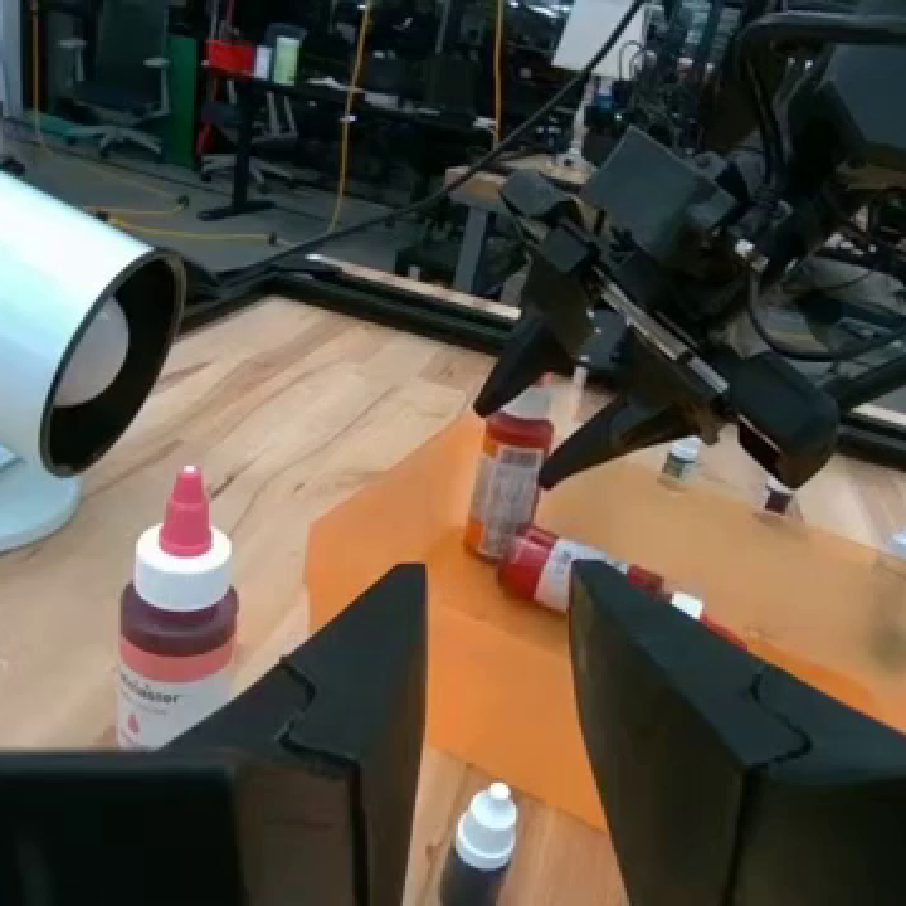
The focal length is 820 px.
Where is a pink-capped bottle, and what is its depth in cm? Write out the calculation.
Position in the image: (177, 637)
Edges: (121, 606), (234, 610)
Span in the image = √((234 - 121)² + (610 - 606)²) = 113 px
Real span ≈ 3.2 cm
Depth = focal length · real span / span in the image = 820 · 3.2 / 113 = 23.2 cm
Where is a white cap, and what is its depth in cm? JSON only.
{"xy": [484, 841], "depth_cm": 24.0}
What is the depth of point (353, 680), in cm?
7.1
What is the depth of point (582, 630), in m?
0.095
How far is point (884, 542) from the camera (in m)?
0.567
